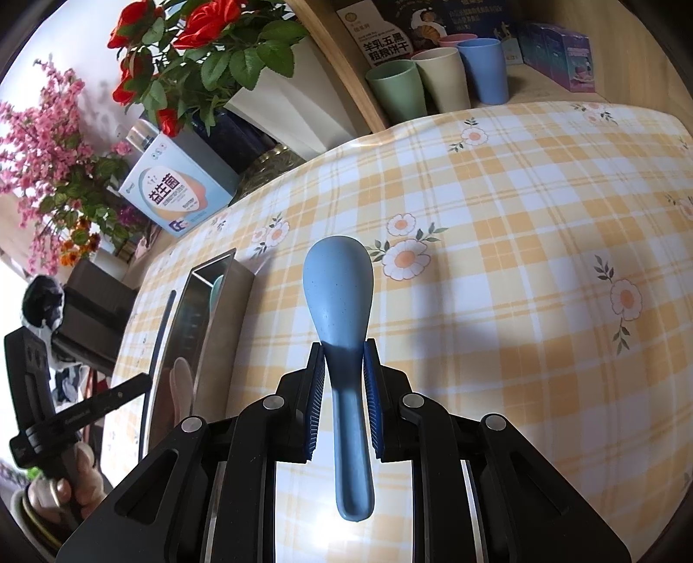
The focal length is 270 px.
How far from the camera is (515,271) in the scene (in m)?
0.156

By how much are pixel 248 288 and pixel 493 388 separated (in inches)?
9.92

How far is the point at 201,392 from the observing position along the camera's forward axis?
197mm

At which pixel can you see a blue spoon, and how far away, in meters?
(338,294), 0.123 meters

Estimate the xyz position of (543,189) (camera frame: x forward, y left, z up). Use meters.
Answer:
(0.169, -0.172, 0.083)

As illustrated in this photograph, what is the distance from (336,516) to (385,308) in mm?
154

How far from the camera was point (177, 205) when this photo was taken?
545mm

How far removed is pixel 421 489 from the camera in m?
0.050

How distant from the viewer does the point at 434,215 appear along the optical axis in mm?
214

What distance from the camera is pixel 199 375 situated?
0.200 meters

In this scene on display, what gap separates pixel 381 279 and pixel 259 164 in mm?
518

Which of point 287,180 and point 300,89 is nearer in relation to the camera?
point 300,89

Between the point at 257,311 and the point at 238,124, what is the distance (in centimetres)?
48.9

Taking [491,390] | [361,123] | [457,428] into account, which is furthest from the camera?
[361,123]

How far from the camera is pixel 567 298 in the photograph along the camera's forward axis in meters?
0.127

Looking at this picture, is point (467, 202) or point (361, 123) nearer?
point (467, 202)

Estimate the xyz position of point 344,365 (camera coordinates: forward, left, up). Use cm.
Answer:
(11.6, -0.1, -3.5)

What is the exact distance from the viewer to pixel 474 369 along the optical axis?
5.58 inches
